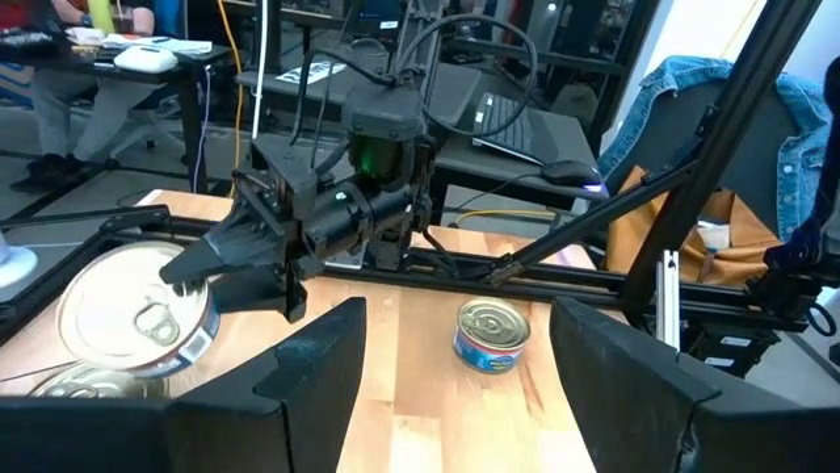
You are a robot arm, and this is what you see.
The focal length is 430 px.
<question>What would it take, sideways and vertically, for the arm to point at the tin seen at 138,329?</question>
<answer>19.6 cm to the left; 9.2 cm down</answer>
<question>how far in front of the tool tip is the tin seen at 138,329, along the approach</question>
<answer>14.1 cm</answer>
